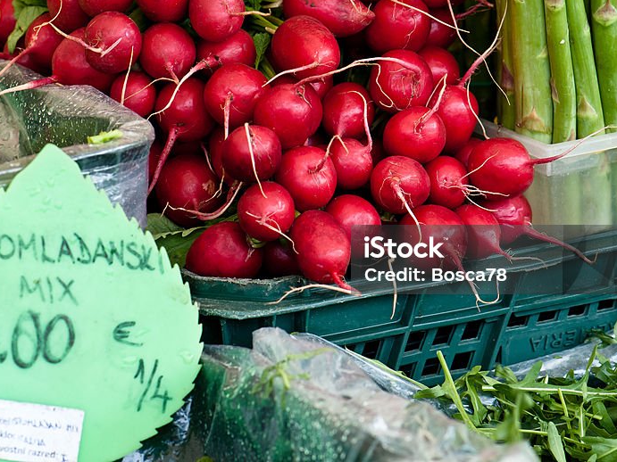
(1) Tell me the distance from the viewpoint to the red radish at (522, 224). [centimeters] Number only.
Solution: 61.2
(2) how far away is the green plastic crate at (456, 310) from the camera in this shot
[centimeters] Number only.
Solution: 58.6
